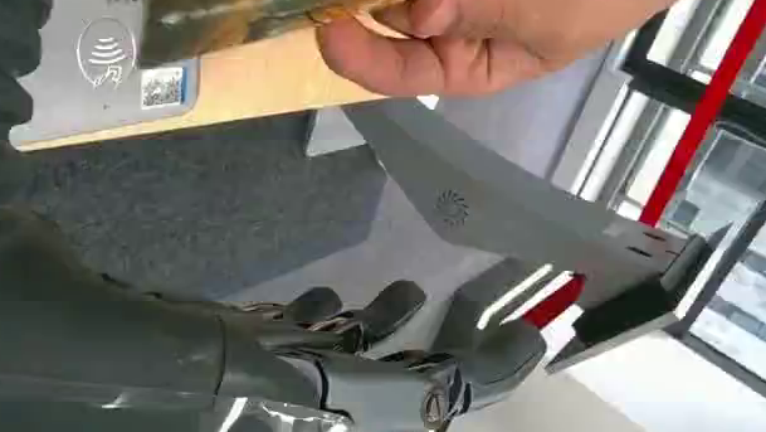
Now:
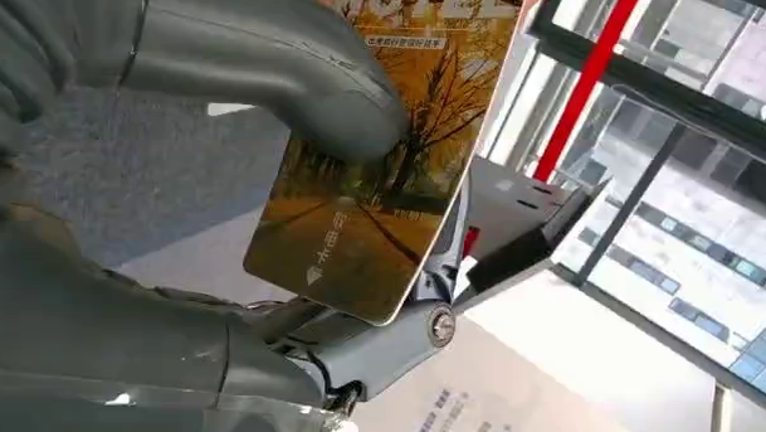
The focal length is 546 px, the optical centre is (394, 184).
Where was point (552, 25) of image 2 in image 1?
[647, 62]
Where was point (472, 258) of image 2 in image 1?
[578, 308]
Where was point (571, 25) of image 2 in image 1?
[665, 60]
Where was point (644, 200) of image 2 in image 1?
[750, 247]
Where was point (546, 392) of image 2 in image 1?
out of view
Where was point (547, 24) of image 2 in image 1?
[642, 61]
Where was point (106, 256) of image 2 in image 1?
[206, 291]
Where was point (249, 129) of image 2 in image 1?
[343, 170]
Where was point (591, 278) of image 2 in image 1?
[694, 330]
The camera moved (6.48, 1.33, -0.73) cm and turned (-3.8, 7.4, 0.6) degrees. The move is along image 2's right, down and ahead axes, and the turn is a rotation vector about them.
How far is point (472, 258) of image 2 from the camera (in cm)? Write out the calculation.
In image 1: (578, 308)
Lens distortion: small
Without the rotation = (578, 308) rotated by (3.8, -7.4, -0.6) degrees = (502, 265)
Disparity in x = 502 - 472 = 30 px
Pixels from centre = 502 - 394 = 108 px
Depth = (focal length * move right - pixels from centre * move ahead) / disparity = (546 * 6.48 - 108 * (-0.73)) / 30 = (3538.08 - (-78.84)) / 30 = 3616.92 / 30 = 120.6 cm
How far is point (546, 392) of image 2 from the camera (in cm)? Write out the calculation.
In image 1: out of view, so can't triangulate
Depth by eye: about 299.5 cm
